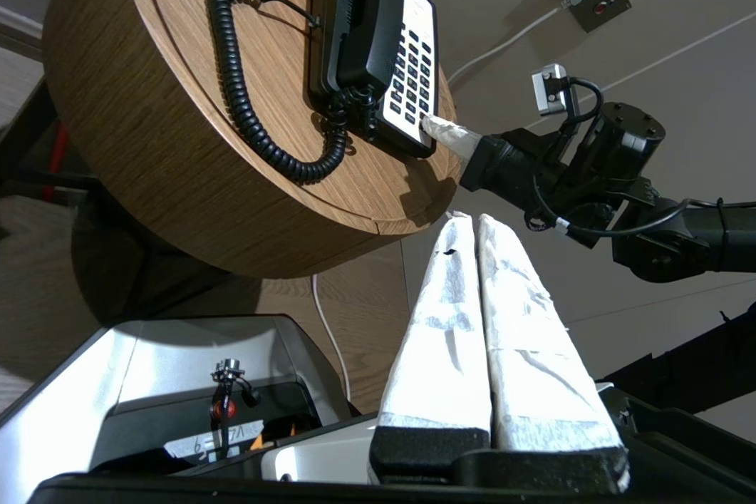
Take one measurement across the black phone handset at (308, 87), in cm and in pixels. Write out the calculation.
Actual size ≈ 13.9 cm
Opposite edges: (221, 87), (387, 87)
Apparent size = 387 - 221 = 166 px
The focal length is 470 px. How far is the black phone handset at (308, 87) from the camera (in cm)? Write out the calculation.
Depth = focal length * actual size / apparent size = 470 * 13.9 / 166 = 39.4 cm
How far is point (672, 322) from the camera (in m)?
1.01
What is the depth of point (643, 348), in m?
1.04
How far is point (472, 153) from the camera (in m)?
0.45
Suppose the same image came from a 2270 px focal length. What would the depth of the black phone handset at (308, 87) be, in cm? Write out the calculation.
Depth = focal length * actual size / apparent size = 2270 * 13.9 / 166 = 190.1 cm
